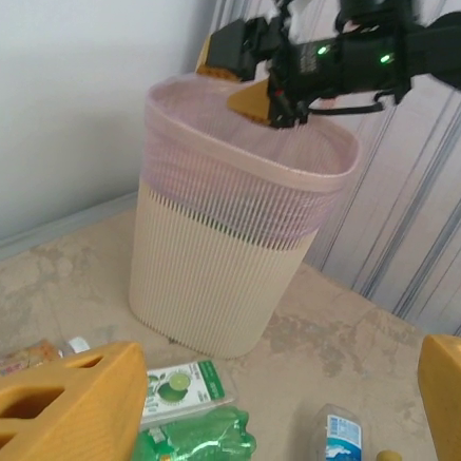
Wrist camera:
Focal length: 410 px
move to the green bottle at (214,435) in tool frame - 62 mm left; 310 mm down; 193 mm forward
